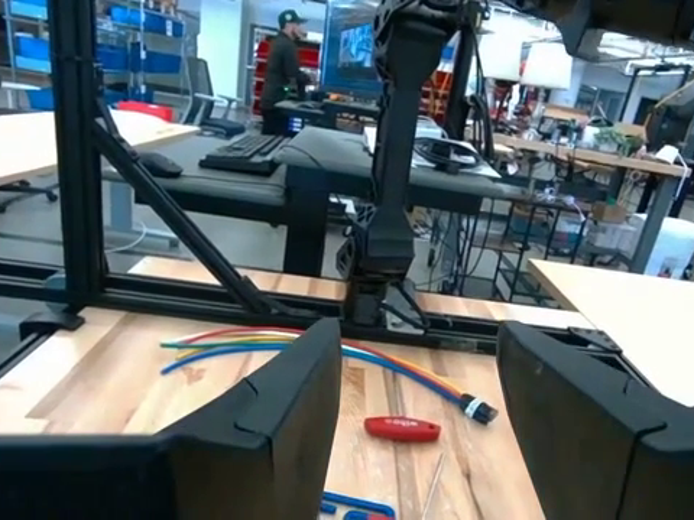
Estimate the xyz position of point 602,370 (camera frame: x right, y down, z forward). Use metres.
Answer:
(0.043, 0.019, 0.075)

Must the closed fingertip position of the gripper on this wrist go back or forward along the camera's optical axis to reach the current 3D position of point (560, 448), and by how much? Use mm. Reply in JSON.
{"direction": "back", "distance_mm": 34}

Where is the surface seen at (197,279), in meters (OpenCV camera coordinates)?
(-0.222, 0.029, 0.713)

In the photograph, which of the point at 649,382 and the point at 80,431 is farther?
the point at 649,382

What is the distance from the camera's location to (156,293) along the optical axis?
0.665 meters

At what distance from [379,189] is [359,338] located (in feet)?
0.679

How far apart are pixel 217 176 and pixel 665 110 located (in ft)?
11.535

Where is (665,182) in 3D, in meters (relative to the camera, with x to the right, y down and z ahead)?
(1.858, -0.451, 2.587)

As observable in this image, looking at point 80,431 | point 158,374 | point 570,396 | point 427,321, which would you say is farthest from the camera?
point 427,321

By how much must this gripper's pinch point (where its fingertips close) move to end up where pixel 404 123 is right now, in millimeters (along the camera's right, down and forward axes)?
(48, -174, 419)

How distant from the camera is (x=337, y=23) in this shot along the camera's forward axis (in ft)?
4.166

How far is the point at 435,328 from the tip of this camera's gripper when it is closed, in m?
0.583

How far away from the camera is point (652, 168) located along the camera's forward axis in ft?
7.890

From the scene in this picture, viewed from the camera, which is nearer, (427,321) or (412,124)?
(412,124)

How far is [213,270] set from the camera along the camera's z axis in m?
0.607

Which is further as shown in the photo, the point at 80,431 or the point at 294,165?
the point at 294,165

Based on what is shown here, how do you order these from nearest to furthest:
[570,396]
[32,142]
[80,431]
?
[570,396], [80,431], [32,142]

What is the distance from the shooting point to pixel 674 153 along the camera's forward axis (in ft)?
8.382

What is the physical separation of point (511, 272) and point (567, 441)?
3042 mm

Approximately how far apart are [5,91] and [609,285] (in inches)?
154.90

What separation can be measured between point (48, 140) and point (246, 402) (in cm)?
230.0

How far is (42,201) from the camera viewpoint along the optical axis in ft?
10.959

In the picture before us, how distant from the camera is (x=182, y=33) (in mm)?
4479

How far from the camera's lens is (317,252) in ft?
3.307

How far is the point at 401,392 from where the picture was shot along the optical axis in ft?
1.767

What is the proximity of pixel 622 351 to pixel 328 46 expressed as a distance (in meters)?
1.091

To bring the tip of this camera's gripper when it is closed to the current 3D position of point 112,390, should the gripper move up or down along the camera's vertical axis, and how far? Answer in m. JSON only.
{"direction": "down", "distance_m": 0.112}
